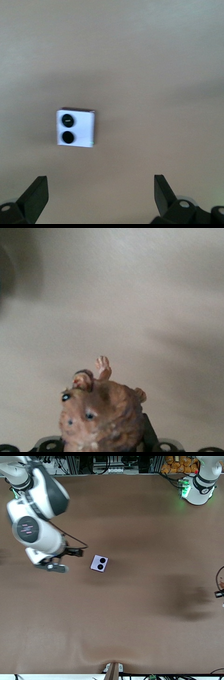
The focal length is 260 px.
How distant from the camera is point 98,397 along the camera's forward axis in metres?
0.11

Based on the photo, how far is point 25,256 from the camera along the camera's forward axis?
255 millimetres

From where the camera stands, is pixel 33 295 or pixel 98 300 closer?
pixel 98 300

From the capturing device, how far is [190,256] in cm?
21.0

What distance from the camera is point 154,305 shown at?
232mm

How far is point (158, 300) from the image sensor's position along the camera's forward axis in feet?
0.75

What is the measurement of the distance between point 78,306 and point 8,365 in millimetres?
120

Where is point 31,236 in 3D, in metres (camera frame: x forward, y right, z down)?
(0.247, -0.077, -0.098)

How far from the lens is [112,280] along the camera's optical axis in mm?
237

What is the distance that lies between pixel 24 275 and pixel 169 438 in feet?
0.75

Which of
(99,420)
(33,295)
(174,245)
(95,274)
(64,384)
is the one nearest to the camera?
(99,420)

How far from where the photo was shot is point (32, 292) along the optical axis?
0.872 feet

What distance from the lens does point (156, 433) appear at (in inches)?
10.82

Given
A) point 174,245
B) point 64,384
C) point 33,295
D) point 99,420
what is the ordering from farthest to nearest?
point 64,384, point 33,295, point 174,245, point 99,420

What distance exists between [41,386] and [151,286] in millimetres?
172

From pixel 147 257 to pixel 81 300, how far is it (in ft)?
0.25

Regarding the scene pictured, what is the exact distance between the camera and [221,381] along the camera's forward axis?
0.23m

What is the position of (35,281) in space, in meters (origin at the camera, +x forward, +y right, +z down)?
(0.261, -0.077, -0.059)

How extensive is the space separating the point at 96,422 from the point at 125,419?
0.046 feet

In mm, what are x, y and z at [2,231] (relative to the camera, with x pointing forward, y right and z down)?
(254, -106, -106)

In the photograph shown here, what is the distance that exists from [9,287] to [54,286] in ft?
0.17

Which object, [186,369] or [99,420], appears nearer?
[99,420]

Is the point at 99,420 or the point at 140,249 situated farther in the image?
the point at 140,249
